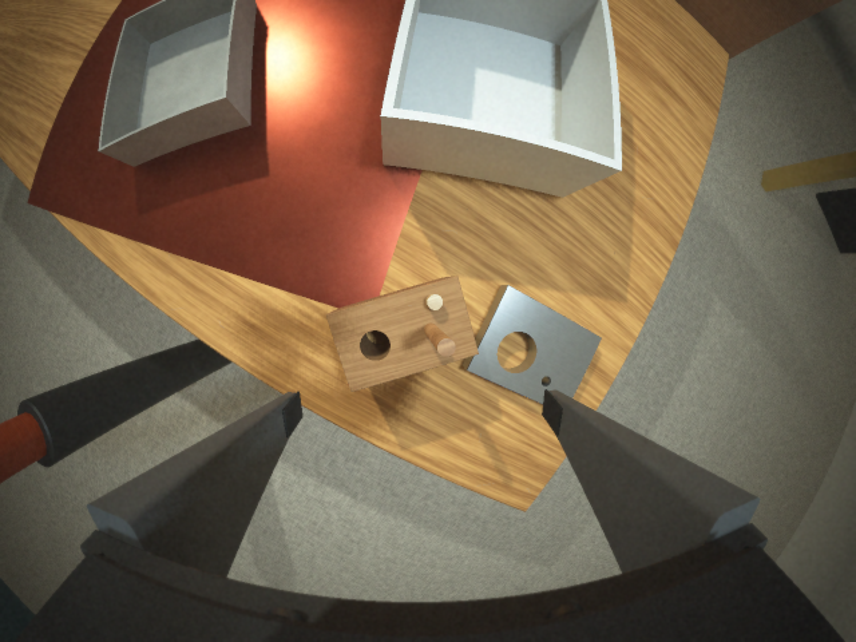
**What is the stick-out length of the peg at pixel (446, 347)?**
2.4 inches

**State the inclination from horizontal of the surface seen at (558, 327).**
0 degrees

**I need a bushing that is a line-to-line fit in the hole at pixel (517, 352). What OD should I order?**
1.3 inches

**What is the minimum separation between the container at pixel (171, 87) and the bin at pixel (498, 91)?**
4.8 inches

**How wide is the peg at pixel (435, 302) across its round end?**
0.4 inches

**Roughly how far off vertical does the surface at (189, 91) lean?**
90 degrees

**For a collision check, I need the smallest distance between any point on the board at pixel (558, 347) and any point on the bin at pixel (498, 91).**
3.3 inches

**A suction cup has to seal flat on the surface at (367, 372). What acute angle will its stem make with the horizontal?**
90 degrees

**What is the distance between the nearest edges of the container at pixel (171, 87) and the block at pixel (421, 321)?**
7.1 inches

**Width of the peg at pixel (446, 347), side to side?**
0.3 inches

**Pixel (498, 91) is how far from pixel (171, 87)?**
12.3 inches

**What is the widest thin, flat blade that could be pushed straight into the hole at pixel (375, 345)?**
0.7 inches

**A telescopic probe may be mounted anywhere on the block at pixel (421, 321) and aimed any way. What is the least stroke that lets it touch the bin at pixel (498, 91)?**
3.3 inches

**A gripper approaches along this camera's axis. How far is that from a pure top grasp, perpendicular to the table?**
9 degrees

